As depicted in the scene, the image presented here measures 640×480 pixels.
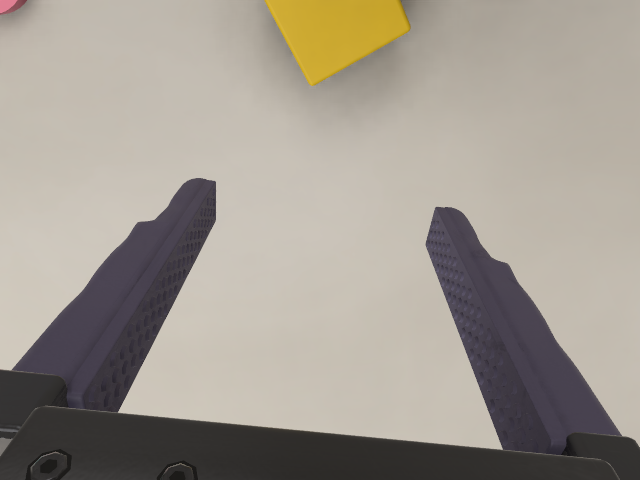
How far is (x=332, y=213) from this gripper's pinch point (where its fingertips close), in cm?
10.8

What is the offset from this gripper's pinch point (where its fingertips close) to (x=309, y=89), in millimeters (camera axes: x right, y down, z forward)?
(-7, -71, 72)

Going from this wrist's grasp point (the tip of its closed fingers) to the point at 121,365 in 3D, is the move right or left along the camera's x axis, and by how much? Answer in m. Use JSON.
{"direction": "left", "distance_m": 0.042}

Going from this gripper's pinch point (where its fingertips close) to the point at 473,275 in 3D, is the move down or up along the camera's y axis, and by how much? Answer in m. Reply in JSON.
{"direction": "down", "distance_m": 0.020}

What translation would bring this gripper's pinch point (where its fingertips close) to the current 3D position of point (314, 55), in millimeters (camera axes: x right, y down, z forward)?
(-4, -71, 27)

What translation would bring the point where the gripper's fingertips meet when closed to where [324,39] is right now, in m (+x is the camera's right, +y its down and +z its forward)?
(0.000, -0.076, 0.023)

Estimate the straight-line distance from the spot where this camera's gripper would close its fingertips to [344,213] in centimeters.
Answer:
10.9

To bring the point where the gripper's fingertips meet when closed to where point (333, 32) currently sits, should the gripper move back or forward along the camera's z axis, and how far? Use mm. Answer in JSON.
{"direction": "forward", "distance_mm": 22}

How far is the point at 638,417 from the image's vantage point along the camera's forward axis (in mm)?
357

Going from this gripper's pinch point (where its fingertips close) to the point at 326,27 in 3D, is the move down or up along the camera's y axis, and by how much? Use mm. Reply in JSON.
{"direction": "up", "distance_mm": 80}

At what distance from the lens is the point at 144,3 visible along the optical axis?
8.74 inches

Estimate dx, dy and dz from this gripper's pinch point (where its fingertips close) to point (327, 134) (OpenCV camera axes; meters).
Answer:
(0.003, -0.050, 0.084)

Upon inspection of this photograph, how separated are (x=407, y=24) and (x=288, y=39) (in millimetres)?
51

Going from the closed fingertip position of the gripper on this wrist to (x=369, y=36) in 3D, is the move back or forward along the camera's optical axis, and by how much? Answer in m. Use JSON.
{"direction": "forward", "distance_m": 0.022}

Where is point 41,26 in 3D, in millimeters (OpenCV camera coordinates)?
(-143, -110, 228)

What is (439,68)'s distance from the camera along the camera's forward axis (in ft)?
0.765

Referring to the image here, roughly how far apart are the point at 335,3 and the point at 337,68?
0.084 feet

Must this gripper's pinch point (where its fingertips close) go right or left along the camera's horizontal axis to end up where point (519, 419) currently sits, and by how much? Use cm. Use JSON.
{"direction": "right", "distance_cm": 3.9}

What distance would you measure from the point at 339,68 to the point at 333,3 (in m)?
0.026

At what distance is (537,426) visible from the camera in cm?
8.3
